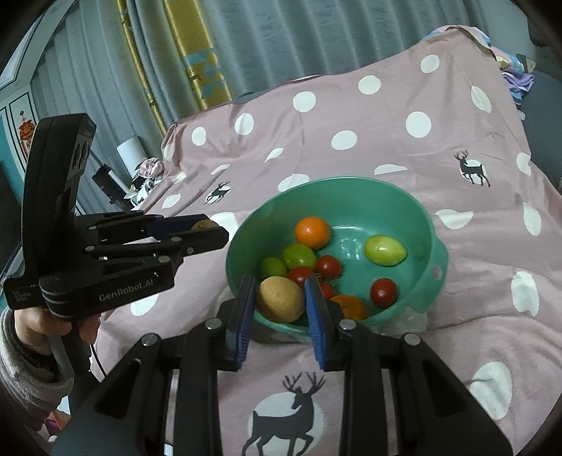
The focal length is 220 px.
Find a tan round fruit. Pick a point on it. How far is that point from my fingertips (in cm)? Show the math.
Where the fingertips would meet: pixel (284, 288), depth ≈ 12.9 cm
Tan round fruit: pixel (280, 296), depth ≈ 11.0 cm
Ahead = object depth - fingertip depth = 11.0 - 12.9 = -1.9 cm
Right of the fingertips ≈ -0.2 cm
Down from the fingertips ≈ -0.1 cm
Straight-line distance = sqrt(ahead^2 + right^2 + down^2) = sqrt((-1.9)^2 + (-0.2)^2 + (-0.1)^2) = 1.9 cm
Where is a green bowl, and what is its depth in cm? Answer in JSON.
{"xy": [360, 208], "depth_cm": 26.8}
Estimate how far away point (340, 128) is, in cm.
52.0
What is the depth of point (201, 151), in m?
0.703
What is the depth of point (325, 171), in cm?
44.8
